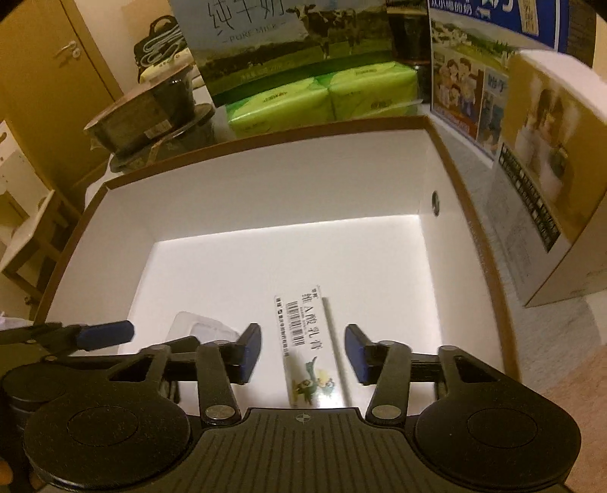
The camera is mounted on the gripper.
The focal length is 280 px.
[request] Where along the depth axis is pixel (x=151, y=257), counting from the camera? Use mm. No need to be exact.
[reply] 339
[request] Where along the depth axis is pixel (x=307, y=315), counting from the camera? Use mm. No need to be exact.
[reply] 220
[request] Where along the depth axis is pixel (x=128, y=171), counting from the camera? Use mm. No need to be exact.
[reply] 391
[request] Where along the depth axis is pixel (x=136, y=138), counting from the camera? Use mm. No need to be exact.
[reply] 360
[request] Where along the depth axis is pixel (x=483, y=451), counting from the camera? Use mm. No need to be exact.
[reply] 39
